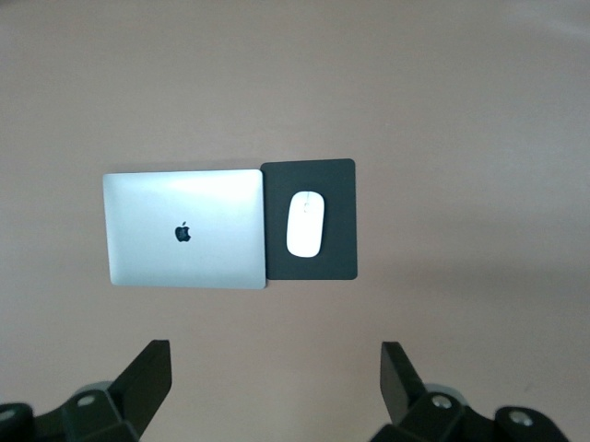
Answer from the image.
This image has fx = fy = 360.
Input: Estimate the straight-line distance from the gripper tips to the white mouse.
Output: Approx. 449 mm.
